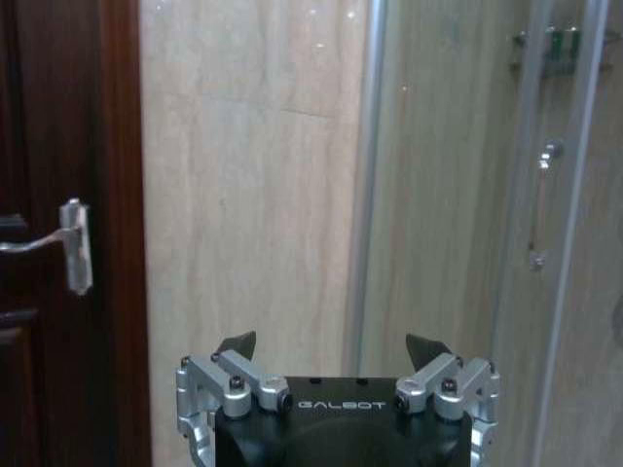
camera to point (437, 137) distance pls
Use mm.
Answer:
660 mm
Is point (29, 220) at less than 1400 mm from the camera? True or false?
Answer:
True
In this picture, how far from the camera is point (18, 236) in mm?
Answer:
596 mm
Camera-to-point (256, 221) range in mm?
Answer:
722 mm
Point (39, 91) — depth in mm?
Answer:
580 mm
